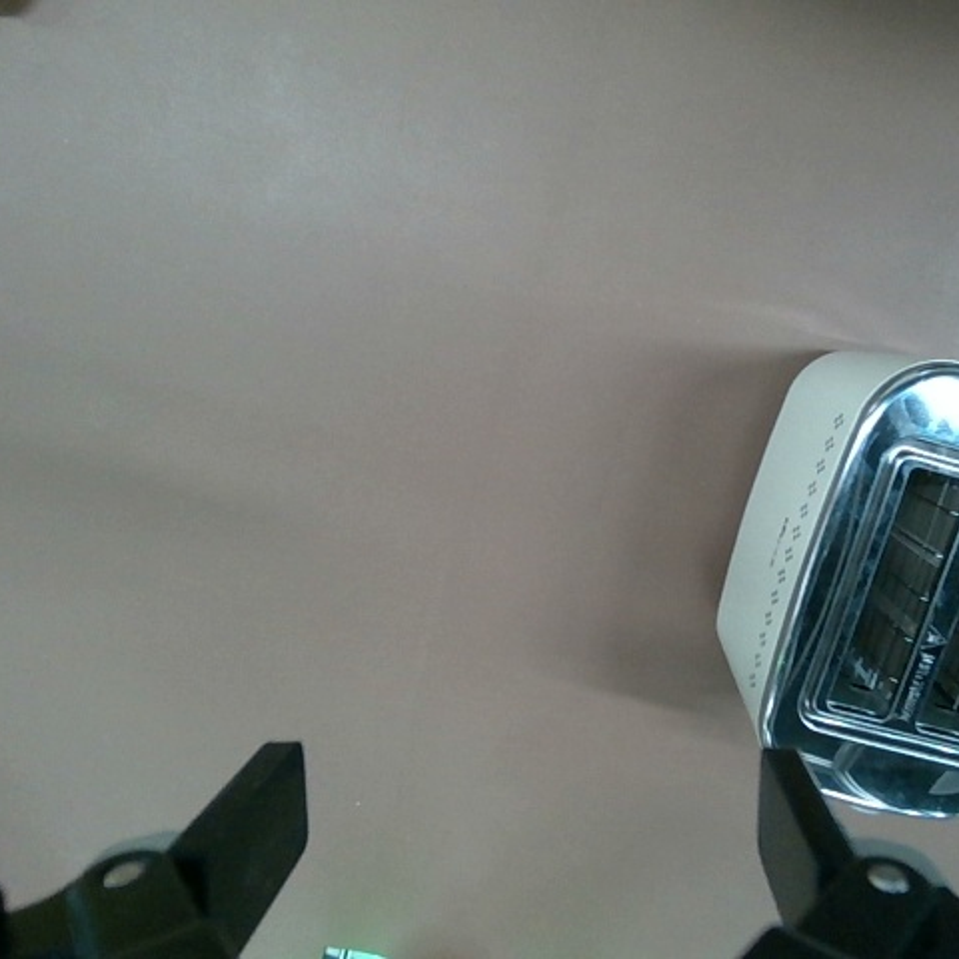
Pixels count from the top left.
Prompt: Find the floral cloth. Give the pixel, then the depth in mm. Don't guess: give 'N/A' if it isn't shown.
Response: N/A

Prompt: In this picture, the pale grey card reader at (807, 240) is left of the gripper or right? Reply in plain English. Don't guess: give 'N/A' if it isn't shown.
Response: N/A

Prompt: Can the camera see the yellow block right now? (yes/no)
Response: no

